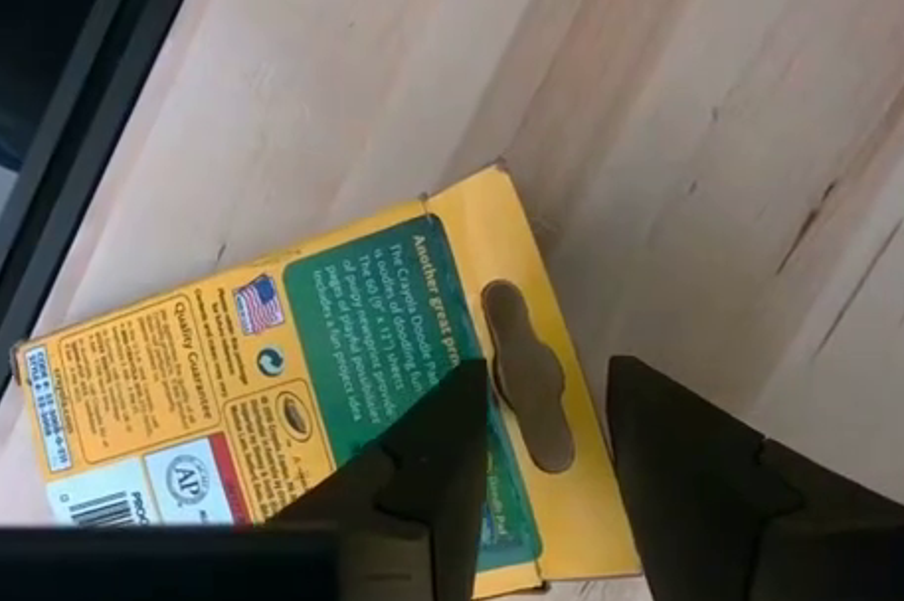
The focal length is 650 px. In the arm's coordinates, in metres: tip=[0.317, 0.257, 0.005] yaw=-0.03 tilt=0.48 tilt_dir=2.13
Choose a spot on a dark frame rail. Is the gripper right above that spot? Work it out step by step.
Dark frame rail: pixel (58, 210)
Going straight down, the gripper lands at: (565, 399)
Offset right in the picture ≈ -0.115 m
Offset up in the picture ≈ 0.038 m
Picture right, in the arm's axes = (cos(yaw), sin(yaw)) = (cos(-0.03), sin(-0.03)) = (1.000, -0.030)
Picture up, in the arm's axes = (-sin(yaw), cos(yaw)) = (0.030, 1.000)
Move = offset right × picture right + offset up × picture up = -0.115 × (1.000, -0.030) + 0.038 × (0.030, 1.000) = (-0.114, 0.041) m
New position = tip + move = (0.317, 0.257) + (-0.114, 0.041) = (0.203, 0.298) m
Distance to move = √((-0.114)² + 0.041²) = 0.121 m
Lined up (within 0.02 m)? 0.121 ≥ 0.02, so no
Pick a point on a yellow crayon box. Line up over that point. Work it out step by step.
Yellow crayon box: pixel (297, 418)
Going straight down, the gripper lands at: (565, 399)
Offset right in the picture ≈ -0.048 m
Offset up in the picture ≈ -0.004 m
Picture right, in the arm's axes = (cos(yaw), sin(yaw)) = (cos(-0.03), sin(-0.03)) = (1.000, -0.030)
Picture up, in the arm's axes = (-sin(yaw), cos(yaw)) = (0.030, 1.000)
Move = offset right × picture right + offset up × picture up = -0.048 × (1.000, -0.030) + (-0.004) × (0.030, 1.000) = (-0.048, -0.003) m
New position = tip + move = (0.317, 0.257) + (-0.048, -0.003) = (0.269, 0.254) m
Distance to move = √((-0.048)² + (-0.003)²) = 0.048 m
Lined up already (within 0.02 m)? 0.048 ≥ 0.02, so no
